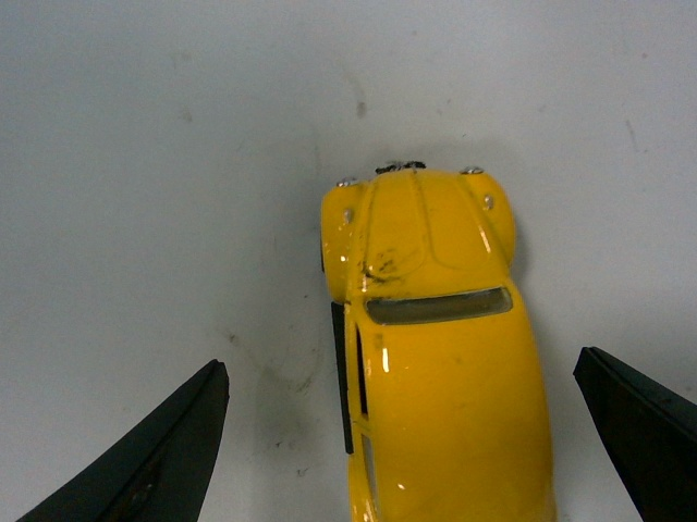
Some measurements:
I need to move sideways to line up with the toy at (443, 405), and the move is 1.1 centimeters to the right.
